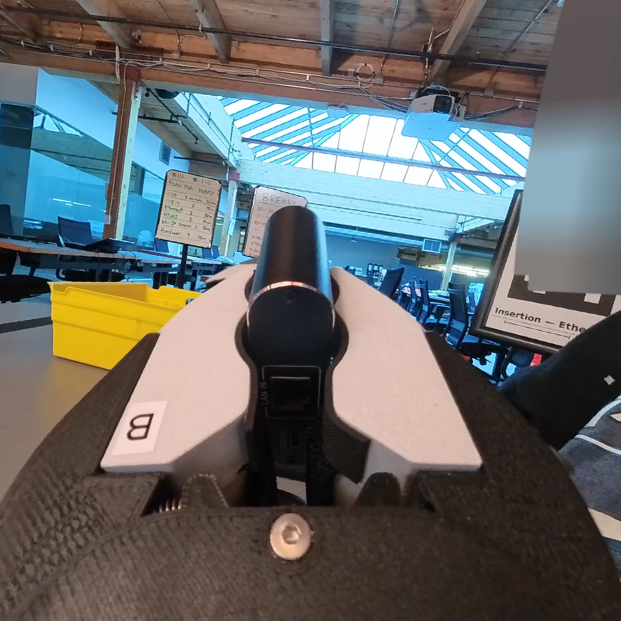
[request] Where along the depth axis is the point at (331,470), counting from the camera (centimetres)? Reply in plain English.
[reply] From the viewpoint of this photo, the point at (331,470) is 10.2 centimeters away.
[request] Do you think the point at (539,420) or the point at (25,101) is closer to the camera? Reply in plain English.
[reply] The nearer to the camera, of the point at (539,420) and the point at (25,101), is the point at (539,420).
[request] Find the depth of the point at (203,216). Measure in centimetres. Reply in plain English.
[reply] Measured from the camera, the point at (203,216) is 156.9 centimeters away.
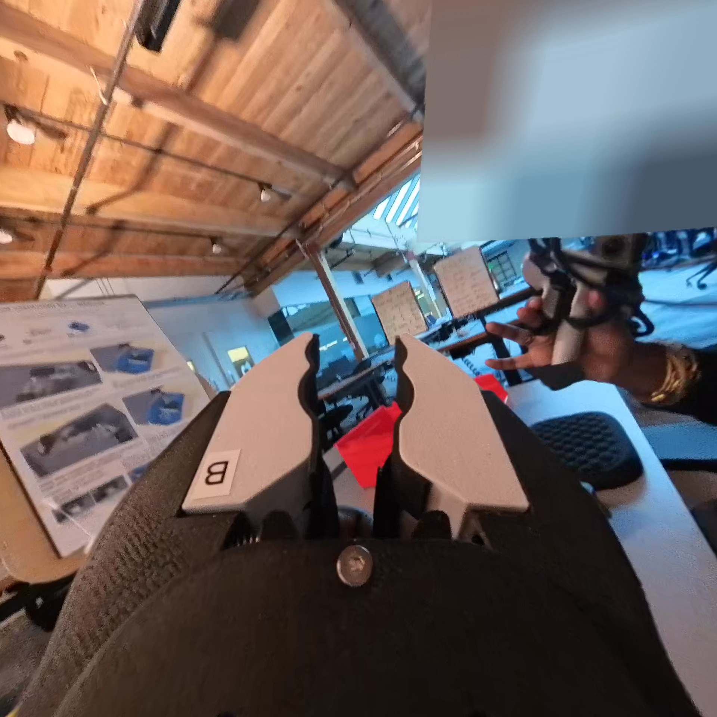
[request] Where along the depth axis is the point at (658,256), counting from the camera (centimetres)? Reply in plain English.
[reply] From the viewpoint of this photo, the point at (658,256) is 430.5 centimeters away.
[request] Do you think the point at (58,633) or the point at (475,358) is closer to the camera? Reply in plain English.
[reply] The nearer to the camera, of the point at (58,633) and the point at (475,358), is the point at (58,633).
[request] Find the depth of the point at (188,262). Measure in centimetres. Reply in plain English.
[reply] Measured from the camera, the point at (188,262) is 475.1 centimeters away.
